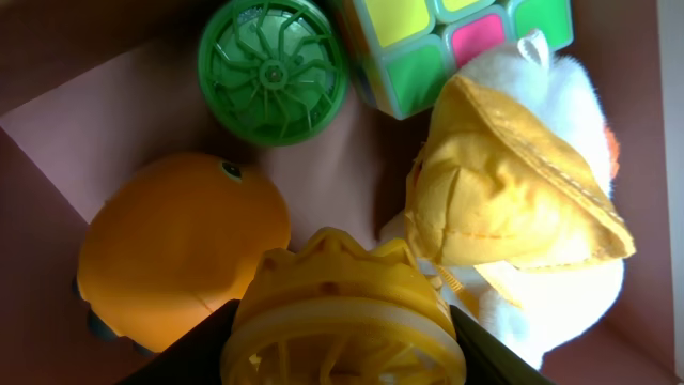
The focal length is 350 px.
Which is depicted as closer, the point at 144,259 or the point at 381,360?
the point at 381,360

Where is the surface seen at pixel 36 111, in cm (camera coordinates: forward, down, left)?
(13.1, -3.1, 11.7)

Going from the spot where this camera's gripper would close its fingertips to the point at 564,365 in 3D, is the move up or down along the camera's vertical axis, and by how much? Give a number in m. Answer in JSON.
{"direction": "down", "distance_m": 0.040}

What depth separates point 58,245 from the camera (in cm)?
13.0

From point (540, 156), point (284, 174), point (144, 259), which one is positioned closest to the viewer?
point (540, 156)

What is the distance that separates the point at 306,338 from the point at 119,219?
7.2 centimetres

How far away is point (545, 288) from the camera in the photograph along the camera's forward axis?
0.103 meters

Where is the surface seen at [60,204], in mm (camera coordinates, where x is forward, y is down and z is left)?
(140, 4, 115)

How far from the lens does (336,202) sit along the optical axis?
0.537 ft

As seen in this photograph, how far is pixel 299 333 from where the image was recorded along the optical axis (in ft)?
0.206

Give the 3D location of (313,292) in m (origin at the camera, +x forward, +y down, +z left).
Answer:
(0.067, 0.019, 0.006)

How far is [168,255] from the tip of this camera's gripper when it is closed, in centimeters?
5.2

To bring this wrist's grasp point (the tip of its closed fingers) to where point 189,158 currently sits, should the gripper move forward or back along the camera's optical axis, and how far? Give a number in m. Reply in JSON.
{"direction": "forward", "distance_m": 0.018}

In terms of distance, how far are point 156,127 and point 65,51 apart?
0.041 metres

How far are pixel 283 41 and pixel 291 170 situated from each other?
0.192 ft

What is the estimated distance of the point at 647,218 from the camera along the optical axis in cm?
10.5

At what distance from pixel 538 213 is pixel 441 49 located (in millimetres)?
51

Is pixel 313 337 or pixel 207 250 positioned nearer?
pixel 313 337

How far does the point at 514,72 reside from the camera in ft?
0.247

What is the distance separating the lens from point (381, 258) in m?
0.073

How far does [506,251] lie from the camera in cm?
7.1

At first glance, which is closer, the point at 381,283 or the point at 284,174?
the point at 381,283

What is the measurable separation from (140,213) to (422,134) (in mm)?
116

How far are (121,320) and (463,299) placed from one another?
0.357 feet

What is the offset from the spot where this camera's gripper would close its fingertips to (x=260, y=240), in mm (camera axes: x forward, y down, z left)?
(15, -19, 25)

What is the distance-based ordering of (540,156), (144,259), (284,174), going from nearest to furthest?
(540,156), (144,259), (284,174)

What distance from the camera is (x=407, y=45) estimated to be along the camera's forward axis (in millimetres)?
90
